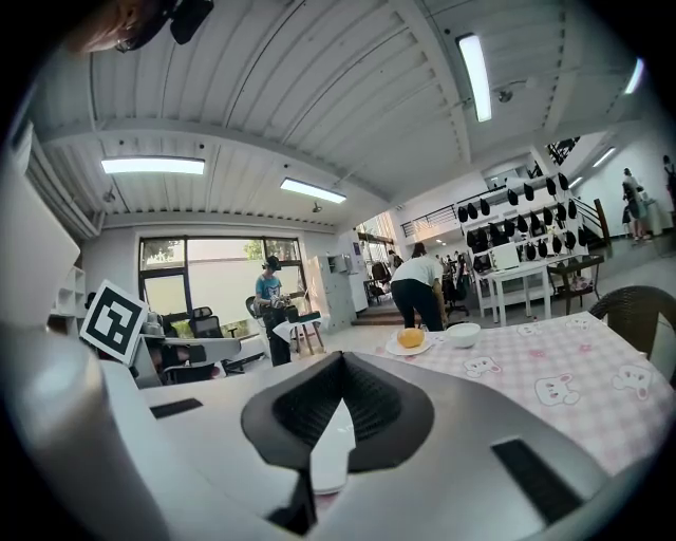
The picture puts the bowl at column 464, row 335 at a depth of 0.36 m.
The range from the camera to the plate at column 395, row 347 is 0.51 m.
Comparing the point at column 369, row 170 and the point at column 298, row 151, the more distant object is the point at column 369, row 170.
